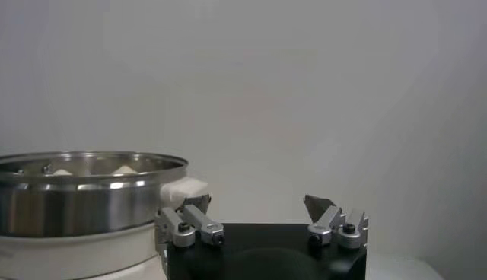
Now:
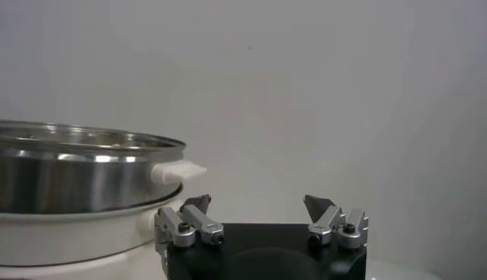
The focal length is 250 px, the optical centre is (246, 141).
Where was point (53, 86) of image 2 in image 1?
[60, 112]
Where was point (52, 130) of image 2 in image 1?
[67, 157]
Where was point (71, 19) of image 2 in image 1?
[72, 48]
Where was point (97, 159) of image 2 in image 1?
[112, 186]
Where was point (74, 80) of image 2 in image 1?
[80, 105]
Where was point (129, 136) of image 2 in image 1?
[136, 156]
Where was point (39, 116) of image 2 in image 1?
[49, 144]
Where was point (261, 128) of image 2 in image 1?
[257, 136]
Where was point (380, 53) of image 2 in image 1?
[363, 58]
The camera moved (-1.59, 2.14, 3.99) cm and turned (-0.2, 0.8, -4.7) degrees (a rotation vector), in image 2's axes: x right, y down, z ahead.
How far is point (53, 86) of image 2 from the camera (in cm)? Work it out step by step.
Match in image 1: (60, 112)
Lens distortion: small
Corrected for the turn = (60, 112) rotated by (0.2, -0.8, 4.7) degrees = (58, 95)
Parallax in y = 95 − 86 = 9 px, too small to triangulate
Estimated depth ≈ 76.6 cm
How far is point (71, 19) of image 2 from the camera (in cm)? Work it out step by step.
Match in image 1: (72, 48)
Lens distortion: small
Corrected for the turn = (72, 48) rotated by (0.2, -0.8, 4.7) degrees = (75, 32)
Parallax in y = 32 − 19 = 13 px
Pixels from centre = 32 − 141 = -109 px
Depth = (focal length × move down − pixels from centre × move ahead) / parallax = (250 × 2.14 − (-109) × 3.99) / 13 = (535 − (-434.91)) / 13 = 969.91 / 13 = 74.6 cm
